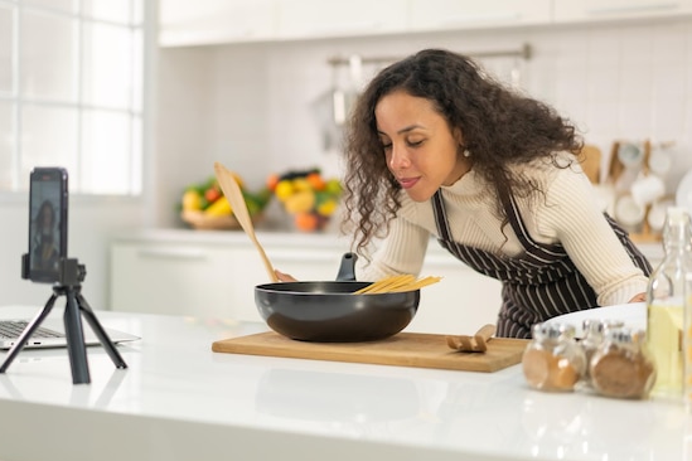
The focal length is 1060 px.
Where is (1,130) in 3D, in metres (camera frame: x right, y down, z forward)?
(-1.30, -0.38, 3.96)

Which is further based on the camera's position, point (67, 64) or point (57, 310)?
point (67, 64)

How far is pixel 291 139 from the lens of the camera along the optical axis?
4827 millimetres

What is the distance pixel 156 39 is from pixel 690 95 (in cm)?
226

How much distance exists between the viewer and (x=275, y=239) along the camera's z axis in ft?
13.3

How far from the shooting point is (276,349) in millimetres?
1567

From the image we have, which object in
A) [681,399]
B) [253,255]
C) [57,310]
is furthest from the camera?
[253,255]

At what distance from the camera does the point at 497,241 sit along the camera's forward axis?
219 centimetres

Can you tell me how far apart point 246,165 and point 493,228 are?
287 centimetres

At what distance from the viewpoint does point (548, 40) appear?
14.0 feet

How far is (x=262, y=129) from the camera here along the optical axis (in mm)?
4896

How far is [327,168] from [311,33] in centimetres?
68

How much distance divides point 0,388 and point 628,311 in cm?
86

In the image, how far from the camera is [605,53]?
4161mm

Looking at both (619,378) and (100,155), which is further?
(100,155)

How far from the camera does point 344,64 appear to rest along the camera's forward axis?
4.63 meters

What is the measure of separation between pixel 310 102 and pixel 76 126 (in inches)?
41.3

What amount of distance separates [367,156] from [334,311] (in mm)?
654

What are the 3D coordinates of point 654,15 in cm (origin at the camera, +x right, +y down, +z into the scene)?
(110, -76, 376)

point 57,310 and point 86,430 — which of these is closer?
point 86,430

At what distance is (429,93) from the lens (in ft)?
6.62

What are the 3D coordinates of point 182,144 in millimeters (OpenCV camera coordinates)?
(-756, -398, 4866)

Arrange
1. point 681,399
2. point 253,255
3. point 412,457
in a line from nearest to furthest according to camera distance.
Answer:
1. point 412,457
2. point 681,399
3. point 253,255
